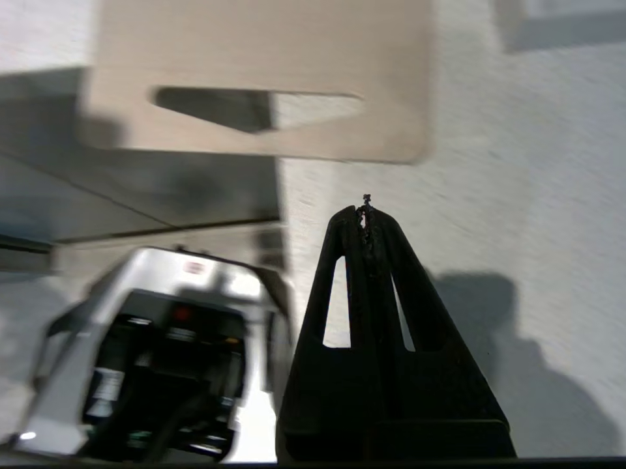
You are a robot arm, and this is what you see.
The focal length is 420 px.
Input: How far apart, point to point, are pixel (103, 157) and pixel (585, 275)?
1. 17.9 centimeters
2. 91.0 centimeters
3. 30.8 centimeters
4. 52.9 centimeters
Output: 4.
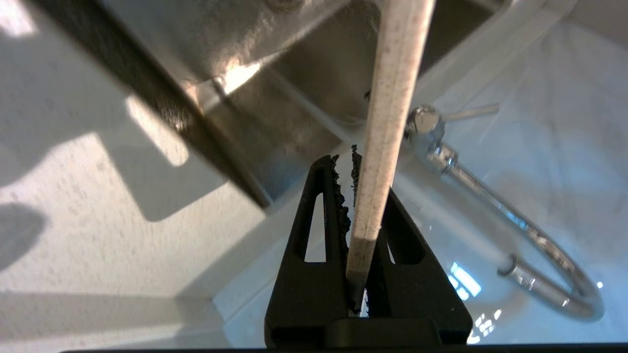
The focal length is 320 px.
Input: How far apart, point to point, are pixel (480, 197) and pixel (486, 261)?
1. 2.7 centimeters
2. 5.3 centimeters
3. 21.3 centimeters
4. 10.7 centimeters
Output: 4.
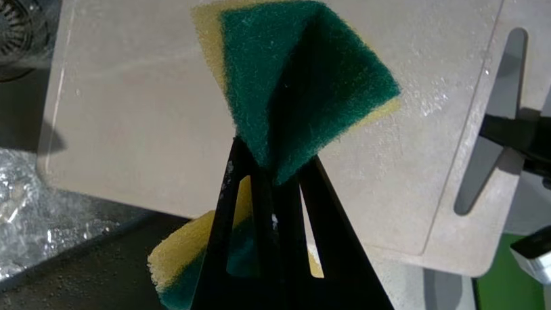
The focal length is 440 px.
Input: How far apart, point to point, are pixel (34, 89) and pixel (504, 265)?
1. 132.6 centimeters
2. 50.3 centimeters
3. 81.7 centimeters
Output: 3.
